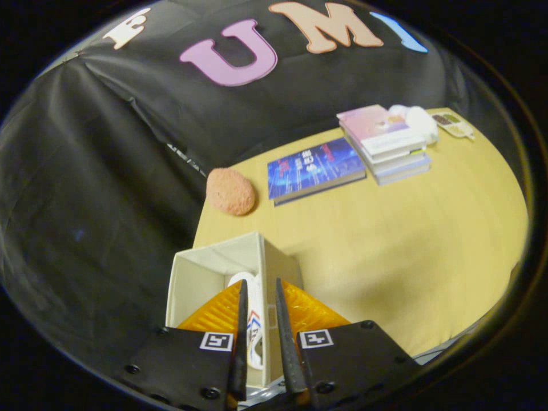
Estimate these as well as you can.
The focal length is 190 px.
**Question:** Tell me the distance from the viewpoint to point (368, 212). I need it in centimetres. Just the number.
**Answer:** 37.1

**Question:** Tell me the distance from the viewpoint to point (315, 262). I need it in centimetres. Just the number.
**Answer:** 35.0

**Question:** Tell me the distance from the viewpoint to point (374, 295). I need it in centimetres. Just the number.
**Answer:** 25.3

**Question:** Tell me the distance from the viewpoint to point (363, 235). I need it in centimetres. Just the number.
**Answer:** 34.2

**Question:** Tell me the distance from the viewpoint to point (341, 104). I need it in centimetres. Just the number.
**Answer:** 61.3

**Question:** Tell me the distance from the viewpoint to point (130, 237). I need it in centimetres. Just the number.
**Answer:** 46.1

